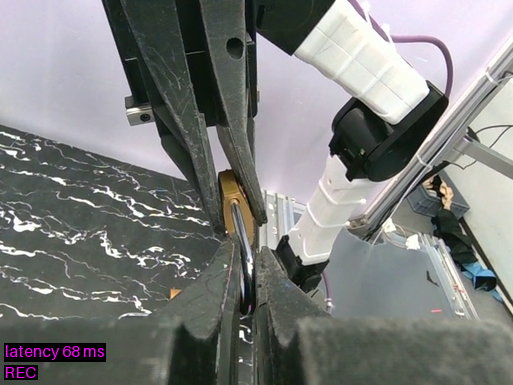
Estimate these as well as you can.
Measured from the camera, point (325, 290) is 78 centimeters away.
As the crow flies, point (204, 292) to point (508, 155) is 316 centimeters.
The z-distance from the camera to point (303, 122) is 81 centimeters.
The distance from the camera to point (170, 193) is 81 centimeters.
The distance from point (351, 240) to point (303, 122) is 32 centimeters.
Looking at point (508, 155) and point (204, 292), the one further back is point (508, 155).
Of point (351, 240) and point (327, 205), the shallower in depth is point (327, 205).
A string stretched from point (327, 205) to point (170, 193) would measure 40 centimeters.
